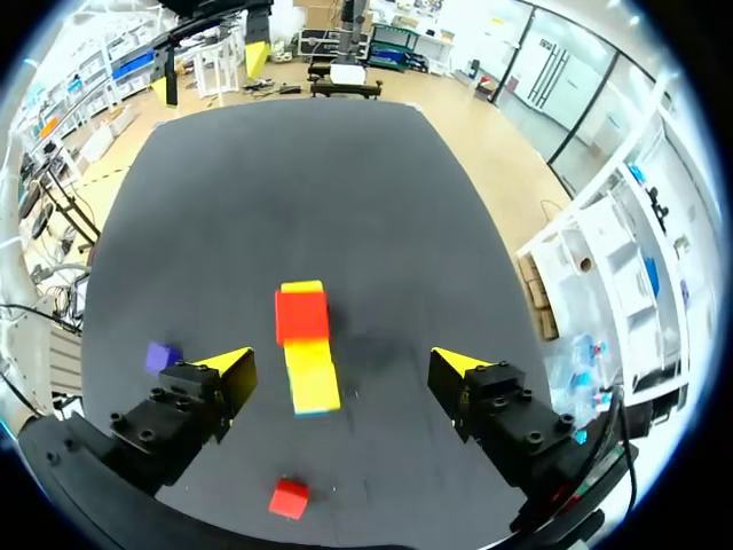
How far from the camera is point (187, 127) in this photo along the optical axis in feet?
1.243

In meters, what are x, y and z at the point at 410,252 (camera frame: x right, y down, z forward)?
(0.077, -0.018, 0.307)

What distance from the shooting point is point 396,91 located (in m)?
2.339

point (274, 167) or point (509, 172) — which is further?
point (509, 172)

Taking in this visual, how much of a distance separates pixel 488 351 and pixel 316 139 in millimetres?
433

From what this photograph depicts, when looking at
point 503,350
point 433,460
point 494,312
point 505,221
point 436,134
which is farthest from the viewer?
point 505,221

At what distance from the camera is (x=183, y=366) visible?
6.5 cm

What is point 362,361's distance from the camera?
238 mm

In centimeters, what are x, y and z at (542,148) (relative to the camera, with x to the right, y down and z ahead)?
(281.2, -174.4, 239.5)

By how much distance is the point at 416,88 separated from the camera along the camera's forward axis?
251.2 cm

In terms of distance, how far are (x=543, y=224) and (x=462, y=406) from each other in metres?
2.357

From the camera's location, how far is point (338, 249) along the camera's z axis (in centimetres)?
29.3

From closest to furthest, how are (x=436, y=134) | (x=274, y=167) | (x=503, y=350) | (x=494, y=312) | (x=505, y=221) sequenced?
1. (x=503, y=350)
2. (x=494, y=312)
3. (x=274, y=167)
4. (x=436, y=134)
5. (x=505, y=221)

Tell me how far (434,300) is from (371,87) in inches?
93.01

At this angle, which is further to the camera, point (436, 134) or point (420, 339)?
point (436, 134)

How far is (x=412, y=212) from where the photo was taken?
13.35 inches

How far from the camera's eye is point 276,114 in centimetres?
42.2

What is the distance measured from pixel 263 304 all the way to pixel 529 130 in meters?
4.447

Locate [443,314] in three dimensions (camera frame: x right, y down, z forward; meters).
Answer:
(0.112, 0.058, 0.274)

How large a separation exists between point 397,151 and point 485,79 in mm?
4506

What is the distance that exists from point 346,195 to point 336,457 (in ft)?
1.078

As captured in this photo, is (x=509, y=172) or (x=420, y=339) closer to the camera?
(x=420, y=339)

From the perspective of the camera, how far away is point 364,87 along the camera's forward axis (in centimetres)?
183.2
